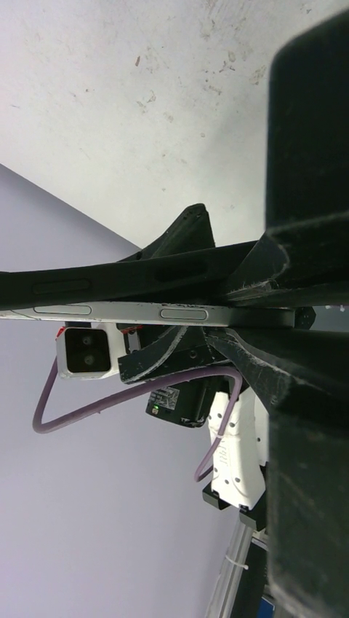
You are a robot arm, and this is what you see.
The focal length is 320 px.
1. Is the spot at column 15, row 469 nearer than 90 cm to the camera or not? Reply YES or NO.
YES
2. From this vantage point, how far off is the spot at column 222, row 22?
29.4 cm
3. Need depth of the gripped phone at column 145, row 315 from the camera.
11.3 cm
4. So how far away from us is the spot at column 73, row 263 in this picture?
72.7 cm
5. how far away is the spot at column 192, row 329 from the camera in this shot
22.8 cm
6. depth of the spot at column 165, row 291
12.2 cm
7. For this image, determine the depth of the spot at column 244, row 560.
70.9 cm
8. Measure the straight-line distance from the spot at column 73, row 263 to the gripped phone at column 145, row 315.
66.1 cm
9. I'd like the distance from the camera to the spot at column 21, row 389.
63.6 cm
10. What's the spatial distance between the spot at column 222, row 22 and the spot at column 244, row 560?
94.2 cm
